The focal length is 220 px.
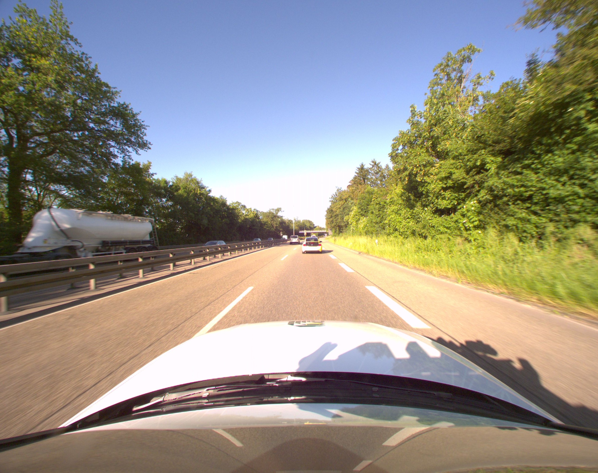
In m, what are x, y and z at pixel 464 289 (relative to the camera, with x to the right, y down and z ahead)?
(4.48, 1.50, 6.19)

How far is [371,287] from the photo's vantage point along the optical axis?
659cm

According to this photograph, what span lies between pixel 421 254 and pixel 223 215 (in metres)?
55.2

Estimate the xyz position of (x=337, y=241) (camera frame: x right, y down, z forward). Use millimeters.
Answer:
(6116, 1190, 40320)

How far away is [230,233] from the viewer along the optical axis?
62.2 meters

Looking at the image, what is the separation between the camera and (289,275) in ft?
28.9

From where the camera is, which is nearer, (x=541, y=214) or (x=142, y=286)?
(x=142, y=286)

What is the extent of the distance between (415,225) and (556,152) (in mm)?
8323

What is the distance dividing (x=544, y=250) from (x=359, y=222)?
27389mm

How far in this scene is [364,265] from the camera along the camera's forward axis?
1145cm

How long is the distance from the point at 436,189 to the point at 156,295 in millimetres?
13559

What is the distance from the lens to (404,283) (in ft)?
23.6

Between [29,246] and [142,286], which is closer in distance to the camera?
[142,286]

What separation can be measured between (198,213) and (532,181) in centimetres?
4607

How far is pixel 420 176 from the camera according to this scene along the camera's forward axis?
13.3 metres

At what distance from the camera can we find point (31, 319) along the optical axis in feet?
14.0

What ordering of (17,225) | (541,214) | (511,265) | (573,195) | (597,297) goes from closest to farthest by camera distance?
(597,297)
(511,265)
(573,195)
(541,214)
(17,225)

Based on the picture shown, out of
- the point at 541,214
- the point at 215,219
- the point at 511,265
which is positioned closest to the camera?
the point at 511,265

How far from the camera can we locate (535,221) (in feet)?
26.1

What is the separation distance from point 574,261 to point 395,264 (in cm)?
615

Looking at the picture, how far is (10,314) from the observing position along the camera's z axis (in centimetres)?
469

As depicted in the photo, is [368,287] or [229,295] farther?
[368,287]

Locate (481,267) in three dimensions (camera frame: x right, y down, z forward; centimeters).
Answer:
(525, 94, 659)
